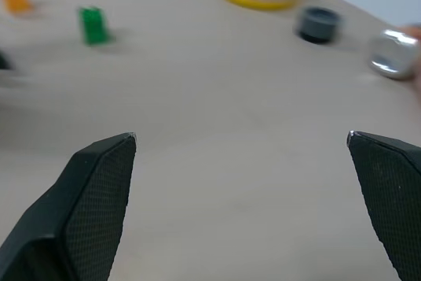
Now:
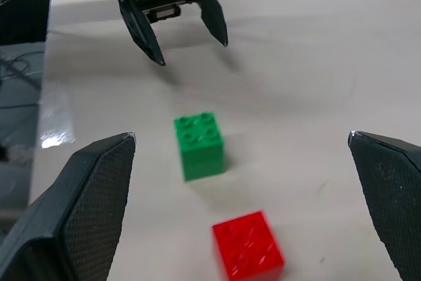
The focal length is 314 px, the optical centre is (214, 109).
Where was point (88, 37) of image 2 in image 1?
out of view
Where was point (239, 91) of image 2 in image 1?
[46, 136]
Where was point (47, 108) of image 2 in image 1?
out of view
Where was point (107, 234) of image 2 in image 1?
on the gripper
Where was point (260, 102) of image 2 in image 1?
[64, 147]
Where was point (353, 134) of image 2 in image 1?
on the gripper
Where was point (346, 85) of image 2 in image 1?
[158, 122]
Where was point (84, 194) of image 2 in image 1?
on the gripper
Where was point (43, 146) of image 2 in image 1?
out of view
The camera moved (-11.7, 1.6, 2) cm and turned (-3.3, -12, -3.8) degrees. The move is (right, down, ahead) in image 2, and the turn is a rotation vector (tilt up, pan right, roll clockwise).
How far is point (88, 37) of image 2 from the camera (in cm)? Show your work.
In image 1: out of view, so can't triangulate
Depth by eye ≈ 37.0 cm
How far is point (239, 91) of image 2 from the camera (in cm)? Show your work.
In image 1: (46, 136)
Lens distortion: small
With the camera's turn undone = (46, 136) rotated by (3.3, 12, 3.8) degrees = (123, 108)
Parallax in x = 123 − 239 = -116 px
Pixels from centre = 123 − 214 = -91 px
Depth = (focal length × move right − pixels from centre × move ahead) ÷ parallax = (314 × (-11.7) − (-91) × 2) ÷ (-116) = (-3673.8 − (-182)) ÷ (-116) = -3491.8 ÷ (-116) = 30.1 cm
